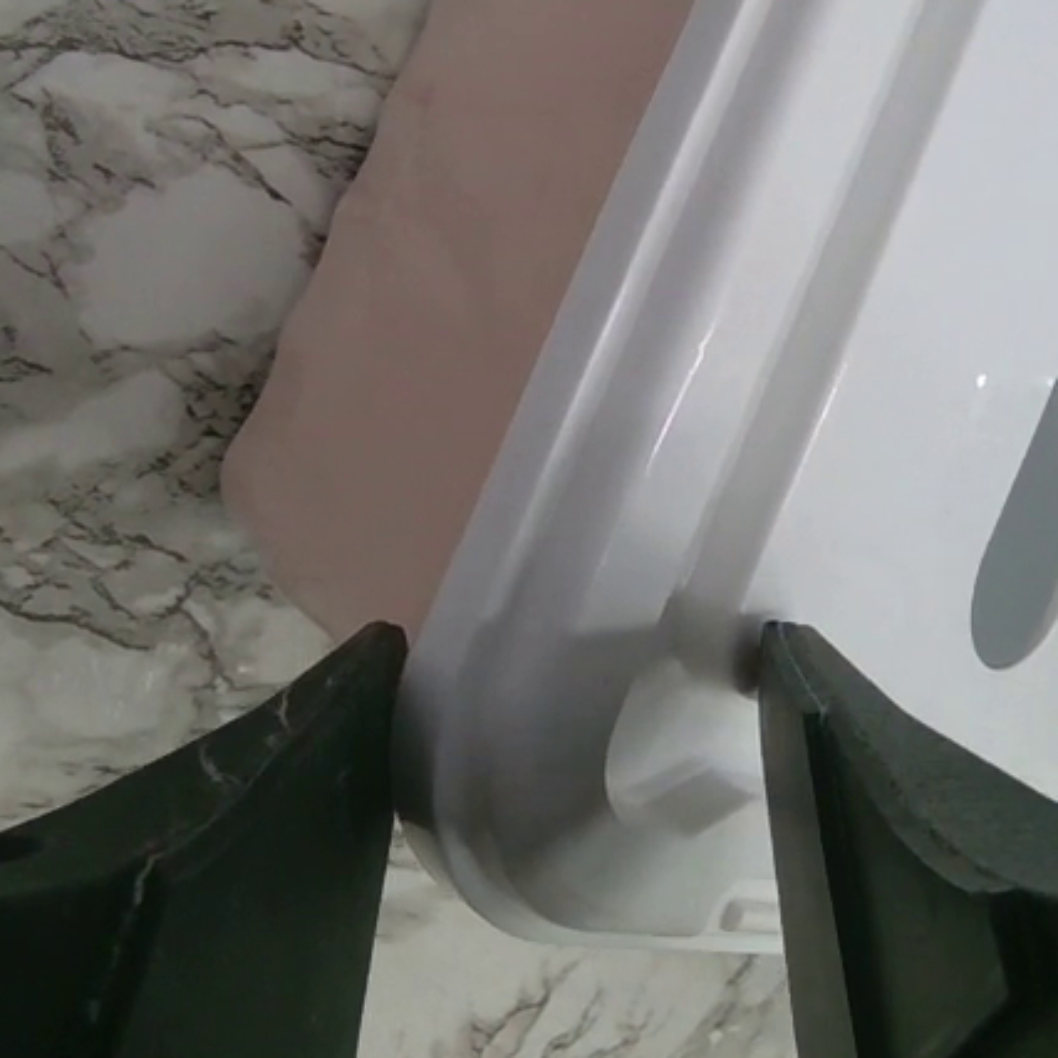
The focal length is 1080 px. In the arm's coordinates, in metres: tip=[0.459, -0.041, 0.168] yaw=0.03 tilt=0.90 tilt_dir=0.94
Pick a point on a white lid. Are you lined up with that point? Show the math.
White lid: at (920, 375)
Where the gripper would land, going straight down: (589, 646)
Gap right in the image ≈ 0.055 m
Gap up in the image ≈ 0.035 m
Image right, in the arm's axes = (cos(yaw), sin(yaw)) = (cos(0.03), sin(0.03)) = (1.000, 0.030)
Image up, in the arm's axes = (-sin(yaw), cos(yaw)) = (-0.030, 1.000)
Move = gap right × image right + gap up × image up = 0.055 × (1.000, 0.030) + 0.035 × (-0.030, 1.000) = (0.054, 0.037) m
New position = tip + move = (0.459, -0.041) + (0.054, 0.037) = (0.513, -0.004) m
Distance to move = √(0.054² + 0.037²) = 0.065 m
Lined up (within 0.02 m)? 0.065 ≥ 0.02, so no
